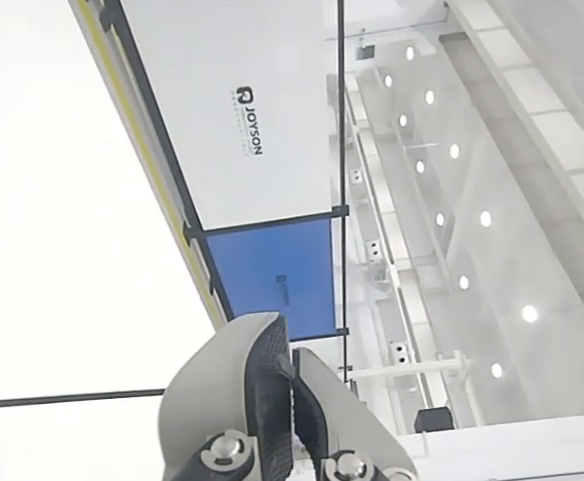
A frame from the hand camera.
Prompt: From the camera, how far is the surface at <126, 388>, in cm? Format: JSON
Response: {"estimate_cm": 40.8}

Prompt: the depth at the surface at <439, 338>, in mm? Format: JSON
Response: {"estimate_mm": 5104}

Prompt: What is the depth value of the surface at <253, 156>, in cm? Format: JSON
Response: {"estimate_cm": 245.4}

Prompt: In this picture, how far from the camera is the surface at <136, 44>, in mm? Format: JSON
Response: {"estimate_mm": 2086}

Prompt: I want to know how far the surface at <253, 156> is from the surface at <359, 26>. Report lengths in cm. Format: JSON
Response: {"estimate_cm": 390.0}

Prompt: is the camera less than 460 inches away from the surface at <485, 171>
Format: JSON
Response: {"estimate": true}

